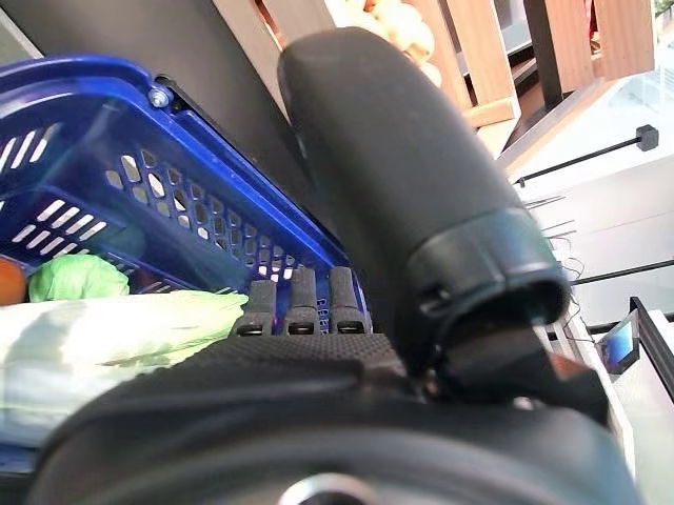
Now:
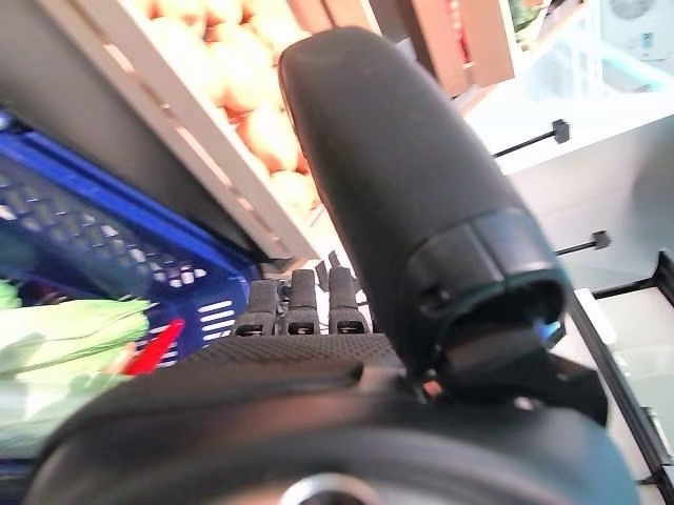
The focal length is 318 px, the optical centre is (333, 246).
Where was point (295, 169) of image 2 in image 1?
hidden
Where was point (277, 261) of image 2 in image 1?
hidden
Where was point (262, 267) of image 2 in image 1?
hidden
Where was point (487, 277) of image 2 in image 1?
on the gripper
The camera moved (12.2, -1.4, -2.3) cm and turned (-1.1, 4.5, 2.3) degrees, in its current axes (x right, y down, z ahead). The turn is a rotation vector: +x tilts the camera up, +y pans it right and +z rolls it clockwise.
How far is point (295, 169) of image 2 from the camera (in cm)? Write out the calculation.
Match in image 1: hidden, so can't triangulate
Estimated depth ≈ 42.4 cm
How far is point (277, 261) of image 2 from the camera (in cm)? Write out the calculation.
Match in image 1: hidden, so can't triangulate
Estimated depth ≈ 50.5 cm
